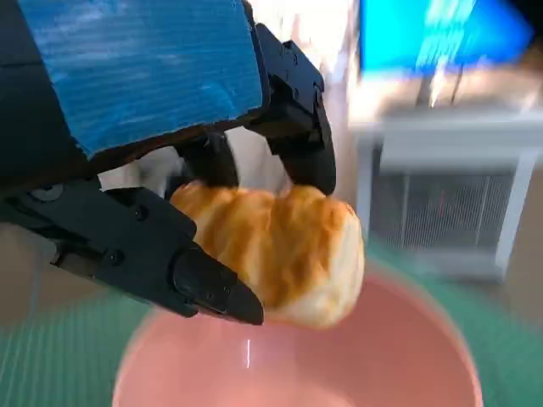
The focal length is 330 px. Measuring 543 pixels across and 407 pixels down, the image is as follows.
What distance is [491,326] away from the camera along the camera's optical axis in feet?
1.077

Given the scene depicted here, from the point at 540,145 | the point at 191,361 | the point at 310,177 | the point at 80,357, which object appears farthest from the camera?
the point at 540,145

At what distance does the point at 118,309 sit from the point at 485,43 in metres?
1.123

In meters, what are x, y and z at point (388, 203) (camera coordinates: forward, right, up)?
(1.141, 0.404, 0.006)

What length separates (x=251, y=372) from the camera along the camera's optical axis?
263 mm

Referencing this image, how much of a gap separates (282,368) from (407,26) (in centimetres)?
99.2

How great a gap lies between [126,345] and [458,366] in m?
0.304

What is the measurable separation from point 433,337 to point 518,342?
6.14 inches

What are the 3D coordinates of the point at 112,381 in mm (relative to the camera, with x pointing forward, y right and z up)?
(302, -145, -162)

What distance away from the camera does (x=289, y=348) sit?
27.7 cm

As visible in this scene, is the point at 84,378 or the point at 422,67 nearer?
the point at 84,378

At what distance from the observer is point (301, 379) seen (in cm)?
26.9

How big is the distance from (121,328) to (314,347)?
0.223 meters

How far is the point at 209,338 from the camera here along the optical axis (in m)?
0.251

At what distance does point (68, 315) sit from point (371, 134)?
32.46 inches

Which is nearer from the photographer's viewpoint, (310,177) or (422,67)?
(310,177)

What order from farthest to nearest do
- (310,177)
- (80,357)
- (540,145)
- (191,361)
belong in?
(540,145) > (80,357) > (191,361) > (310,177)

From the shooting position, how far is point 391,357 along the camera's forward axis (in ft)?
0.791

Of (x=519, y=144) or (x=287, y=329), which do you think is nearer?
(x=287, y=329)

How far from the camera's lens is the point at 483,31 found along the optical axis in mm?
922

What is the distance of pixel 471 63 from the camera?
0.959m

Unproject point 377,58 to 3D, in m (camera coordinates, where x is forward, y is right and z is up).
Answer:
(0.965, 0.311, 0.429)

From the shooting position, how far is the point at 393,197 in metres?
1.126
